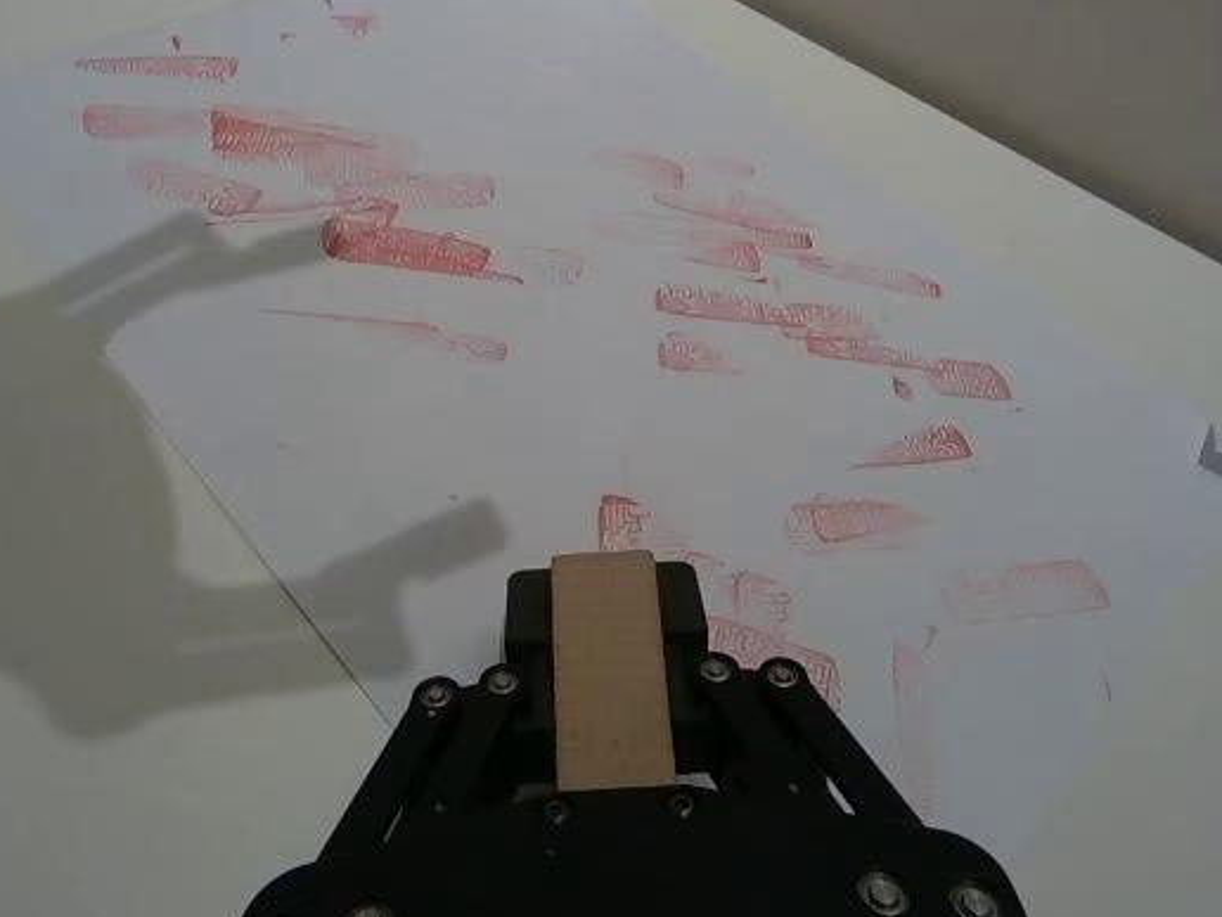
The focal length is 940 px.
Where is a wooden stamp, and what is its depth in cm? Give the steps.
Position in the image: (609, 674)
Opposite edges: (552, 675), (663, 665)
Apparent size = √((663 - 552)² + (675 - 665)²) = 111 px
Physical size ≈ 1.7 cm
Distance = focal length · physical size / apparent size = 940 · 1.7 / 111 = 14.4 cm
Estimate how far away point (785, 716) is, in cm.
14.0
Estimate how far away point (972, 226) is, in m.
0.258
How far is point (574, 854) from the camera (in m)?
0.105
